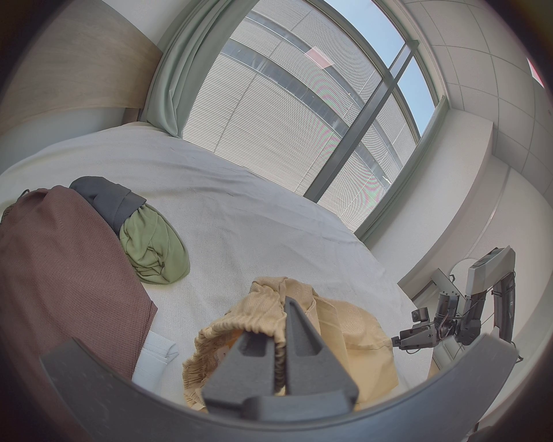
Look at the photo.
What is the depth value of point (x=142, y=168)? Roughly 333 mm
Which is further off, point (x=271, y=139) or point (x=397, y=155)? Point (x=397, y=155)
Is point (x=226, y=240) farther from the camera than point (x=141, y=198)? Yep
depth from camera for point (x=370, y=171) Roughly 1513 mm
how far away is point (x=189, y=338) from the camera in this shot Roughly 140 mm
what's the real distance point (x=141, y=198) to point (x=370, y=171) Roughly 1945 mm
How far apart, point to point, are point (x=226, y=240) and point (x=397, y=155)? Roughly 2222 mm
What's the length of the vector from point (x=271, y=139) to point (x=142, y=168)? Roughly 1017 mm
